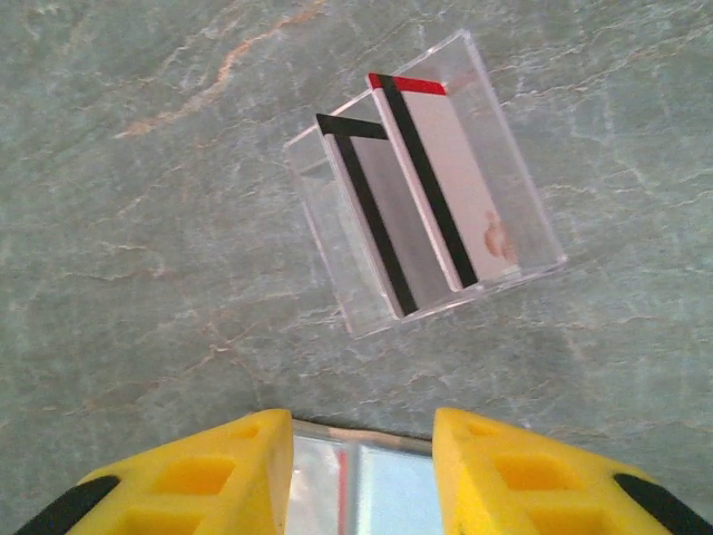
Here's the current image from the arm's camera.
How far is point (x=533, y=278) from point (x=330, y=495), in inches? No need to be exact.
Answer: 7
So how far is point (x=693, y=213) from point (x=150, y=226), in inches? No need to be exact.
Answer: 13
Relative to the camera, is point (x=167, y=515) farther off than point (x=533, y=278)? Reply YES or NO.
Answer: NO
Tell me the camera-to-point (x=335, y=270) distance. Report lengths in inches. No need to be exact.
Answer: 10
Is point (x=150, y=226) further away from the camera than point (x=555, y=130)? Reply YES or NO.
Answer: YES
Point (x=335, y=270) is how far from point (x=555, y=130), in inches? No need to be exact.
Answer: 6
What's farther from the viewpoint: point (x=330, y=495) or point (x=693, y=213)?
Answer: point (x=330, y=495)
